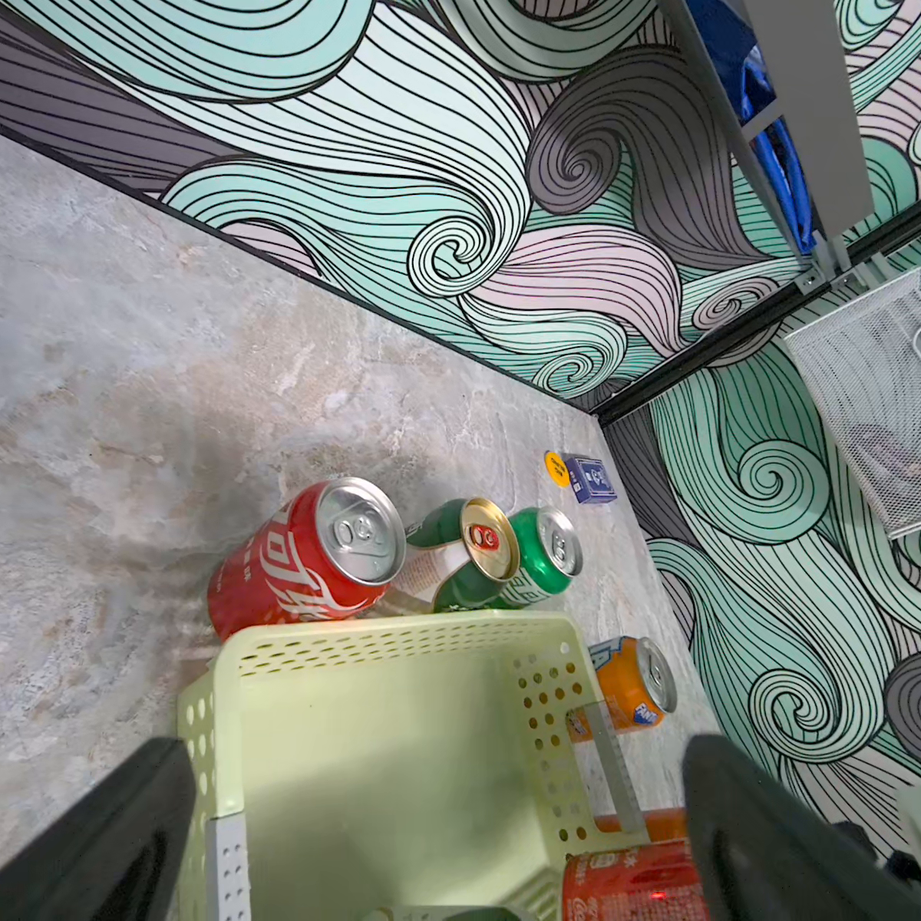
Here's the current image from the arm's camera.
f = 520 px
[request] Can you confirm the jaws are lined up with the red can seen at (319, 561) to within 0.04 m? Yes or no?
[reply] no
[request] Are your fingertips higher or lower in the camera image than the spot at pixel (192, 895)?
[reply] higher
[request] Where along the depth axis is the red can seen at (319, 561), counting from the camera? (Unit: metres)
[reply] 0.238 m
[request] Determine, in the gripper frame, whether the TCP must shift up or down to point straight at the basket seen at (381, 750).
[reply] down
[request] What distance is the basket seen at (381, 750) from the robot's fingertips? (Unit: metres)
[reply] 0.271 m
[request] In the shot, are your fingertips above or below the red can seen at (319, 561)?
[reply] below
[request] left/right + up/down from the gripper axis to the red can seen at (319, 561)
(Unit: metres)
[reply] left: 0.053 m and down: 0.055 m
